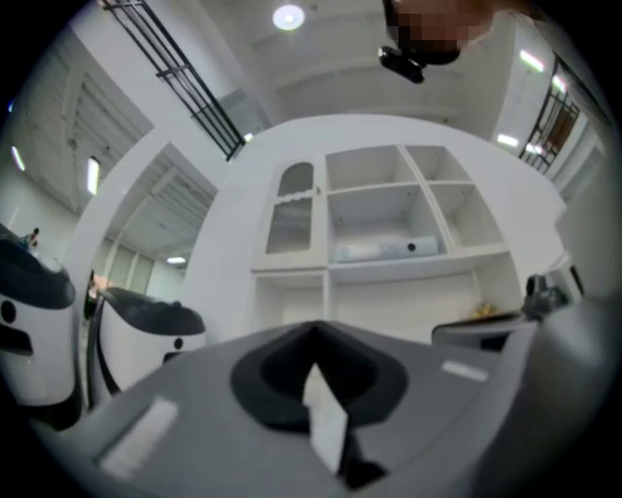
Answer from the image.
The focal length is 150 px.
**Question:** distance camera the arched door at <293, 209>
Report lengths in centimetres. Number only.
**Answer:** 58.6

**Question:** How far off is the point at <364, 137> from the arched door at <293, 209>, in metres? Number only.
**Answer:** 1.132

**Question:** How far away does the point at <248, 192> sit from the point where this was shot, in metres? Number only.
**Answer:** 1.207

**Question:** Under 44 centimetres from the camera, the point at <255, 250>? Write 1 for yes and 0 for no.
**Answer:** 0

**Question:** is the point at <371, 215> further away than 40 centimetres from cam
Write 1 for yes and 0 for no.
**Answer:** 1

